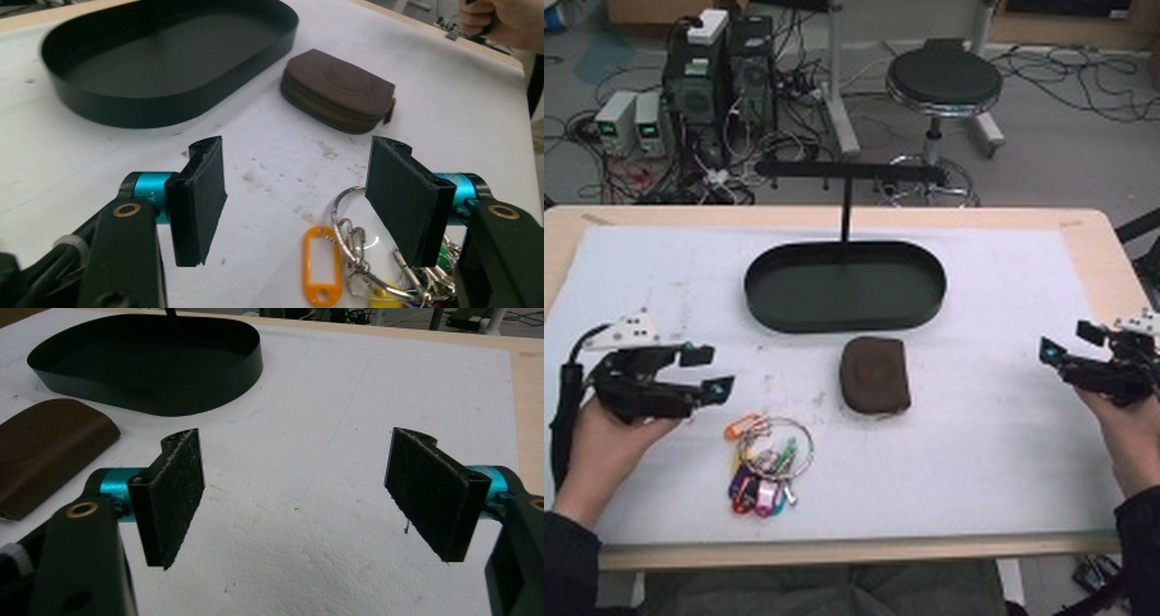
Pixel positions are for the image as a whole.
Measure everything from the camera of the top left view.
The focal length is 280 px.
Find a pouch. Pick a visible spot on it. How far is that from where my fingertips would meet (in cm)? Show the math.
Where the fingertips would meet: pixel (295, 172), depth ≈ 11.4 cm
Pouch: pixel (337, 90), depth ≈ 25.6 cm
Forward = object depth - fingertip depth = 25.6 - 11.4 = 14.2 cm
Right of the fingertips ≈ 5.0 cm
Down from the fingertips ≈ -6.6 cm
Total distance = sqrt(forward^2 + right^2 + down^2) = sqrt(14.2^2 + 5.0^2 + (-6.6)^2) = 16.4 cm
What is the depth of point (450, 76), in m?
0.388
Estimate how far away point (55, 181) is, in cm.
17.6
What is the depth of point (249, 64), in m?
0.271
